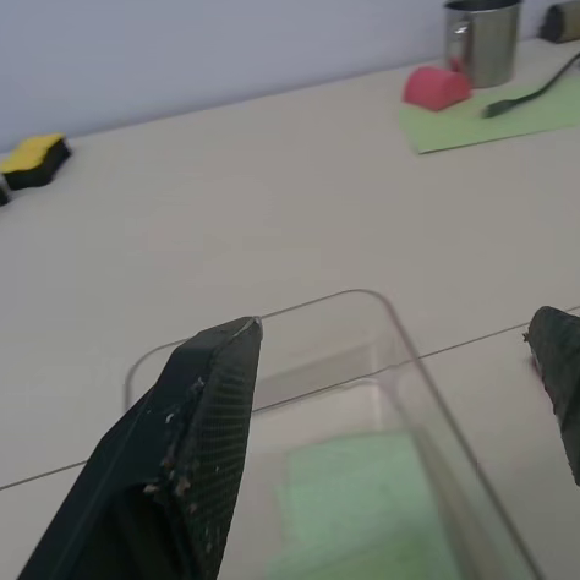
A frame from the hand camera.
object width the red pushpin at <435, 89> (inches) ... 1.6
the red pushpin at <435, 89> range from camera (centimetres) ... 45.1
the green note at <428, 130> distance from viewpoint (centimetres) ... 42.8
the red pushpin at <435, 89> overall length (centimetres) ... 6.2
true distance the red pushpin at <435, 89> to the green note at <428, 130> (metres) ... 0.052
